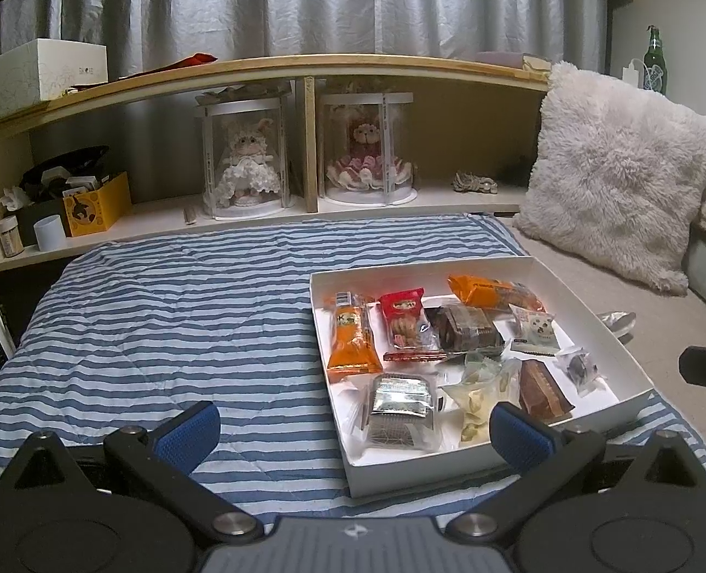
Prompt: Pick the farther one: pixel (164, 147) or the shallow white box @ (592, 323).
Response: pixel (164, 147)

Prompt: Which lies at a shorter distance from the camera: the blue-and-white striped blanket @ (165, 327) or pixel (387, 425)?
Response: pixel (387, 425)

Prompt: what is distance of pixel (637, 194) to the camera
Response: roughly 56.2 cm

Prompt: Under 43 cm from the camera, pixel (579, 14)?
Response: nope

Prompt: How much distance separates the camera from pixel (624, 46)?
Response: roughly 93.3 cm

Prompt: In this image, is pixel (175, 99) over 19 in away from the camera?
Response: yep

